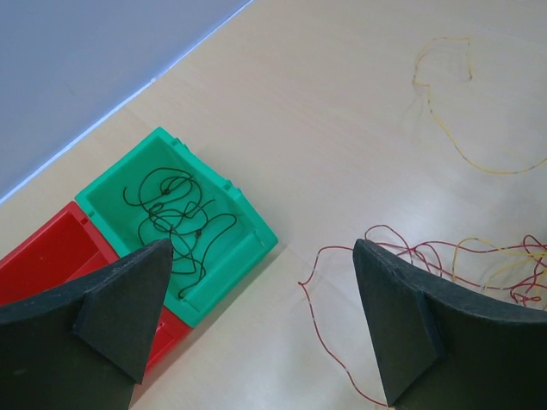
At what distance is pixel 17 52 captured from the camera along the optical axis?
40.9 centimetres

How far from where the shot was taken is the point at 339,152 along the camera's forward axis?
413mm

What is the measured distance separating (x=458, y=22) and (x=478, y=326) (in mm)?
548

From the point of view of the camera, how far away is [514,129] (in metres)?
0.38

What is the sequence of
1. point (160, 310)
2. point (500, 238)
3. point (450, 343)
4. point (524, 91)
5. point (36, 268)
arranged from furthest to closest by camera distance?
point (524, 91) → point (36, 268) → point (500, 238) → point (160, 310) → point (450, 343)

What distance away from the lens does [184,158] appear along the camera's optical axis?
1.156 feet

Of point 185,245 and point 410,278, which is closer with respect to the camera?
point 410,278

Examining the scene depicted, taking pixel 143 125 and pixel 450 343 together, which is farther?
pixel 143 125

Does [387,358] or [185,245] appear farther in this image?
[185,245]

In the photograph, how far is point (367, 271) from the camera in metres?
0.13

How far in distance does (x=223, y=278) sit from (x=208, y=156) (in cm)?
18.8

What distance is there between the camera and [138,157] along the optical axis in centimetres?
37.2

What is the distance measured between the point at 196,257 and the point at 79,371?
30.2 cm

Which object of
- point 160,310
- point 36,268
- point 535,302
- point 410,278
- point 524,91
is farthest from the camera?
point 524,91

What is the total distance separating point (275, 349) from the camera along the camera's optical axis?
323 mm

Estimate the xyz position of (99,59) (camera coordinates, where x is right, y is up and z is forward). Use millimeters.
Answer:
(-247, 207, 478)

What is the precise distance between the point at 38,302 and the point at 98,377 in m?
0.03

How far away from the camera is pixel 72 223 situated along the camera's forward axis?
0.36 meters

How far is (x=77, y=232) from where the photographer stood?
0.37 metres

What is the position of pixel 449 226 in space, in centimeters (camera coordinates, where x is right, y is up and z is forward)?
(18.1, -2.3, 34.4)

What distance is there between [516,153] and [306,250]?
10.05 inches

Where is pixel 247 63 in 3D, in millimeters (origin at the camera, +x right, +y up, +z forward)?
(-40, 218, 520)

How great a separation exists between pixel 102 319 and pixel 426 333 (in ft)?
0.28
